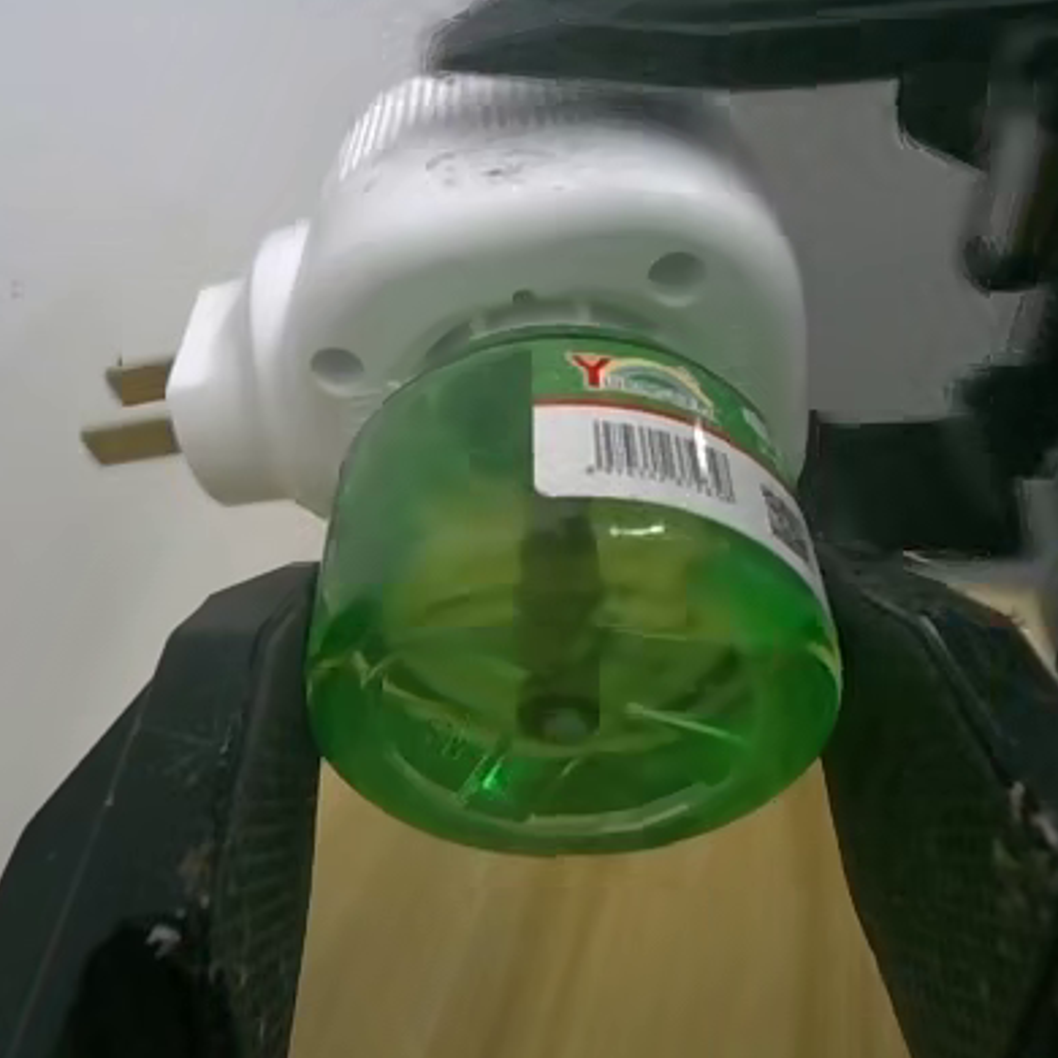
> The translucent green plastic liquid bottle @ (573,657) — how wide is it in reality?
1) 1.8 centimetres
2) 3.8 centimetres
2
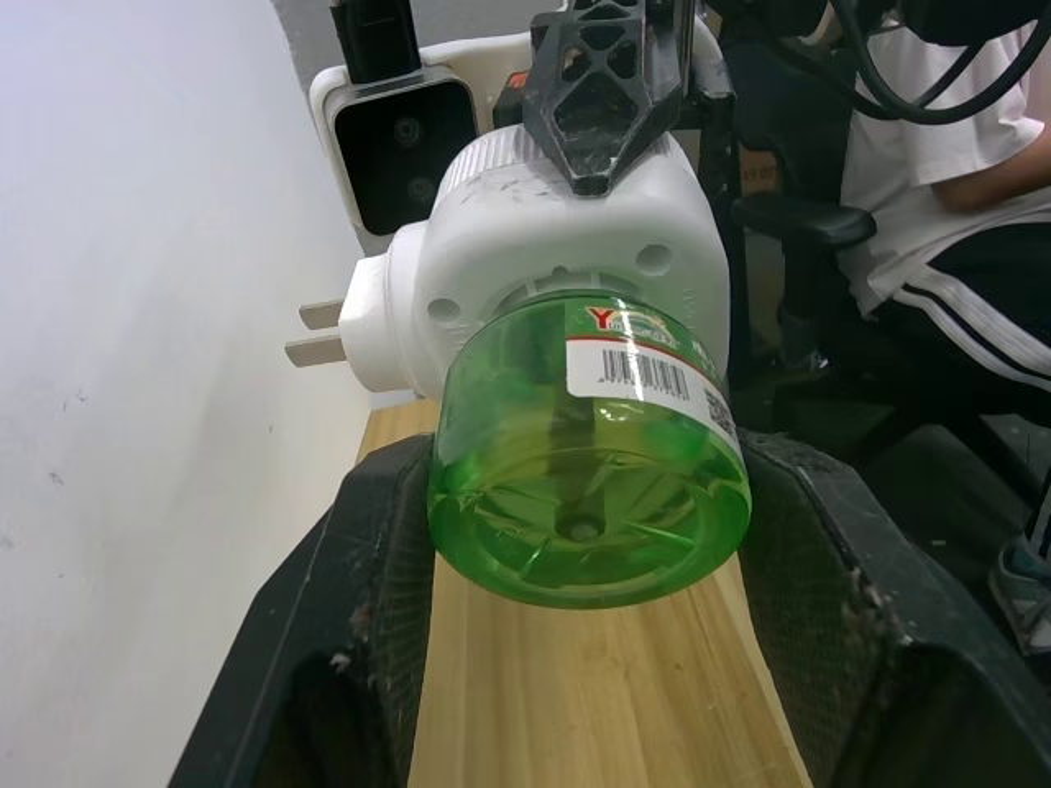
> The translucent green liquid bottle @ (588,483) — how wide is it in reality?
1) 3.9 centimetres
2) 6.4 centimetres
1
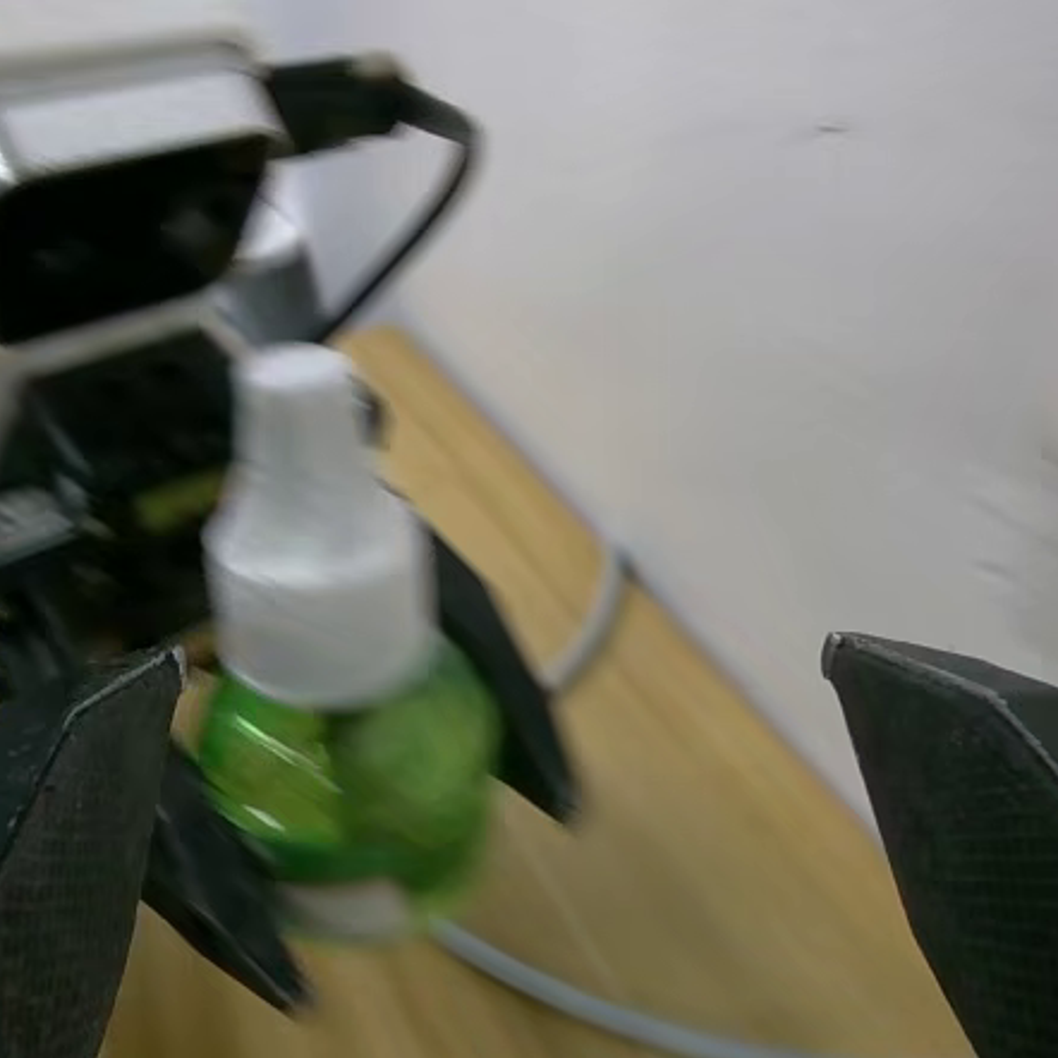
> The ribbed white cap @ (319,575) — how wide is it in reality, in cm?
2.9 centimetres.
